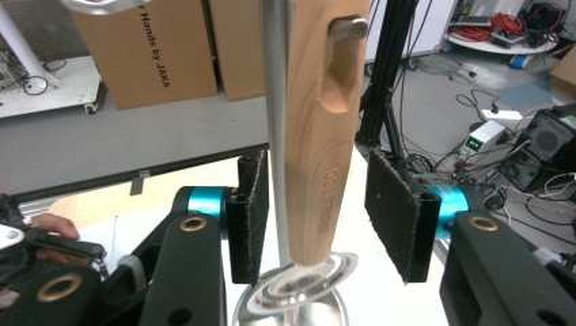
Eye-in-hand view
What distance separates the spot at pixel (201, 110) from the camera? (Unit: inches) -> Estimated at 70.7 in.
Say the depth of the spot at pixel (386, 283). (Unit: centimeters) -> Looks like 41.1 cm.
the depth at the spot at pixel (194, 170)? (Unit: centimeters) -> Maybe 58.7 cm.
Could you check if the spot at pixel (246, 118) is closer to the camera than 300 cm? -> Yes
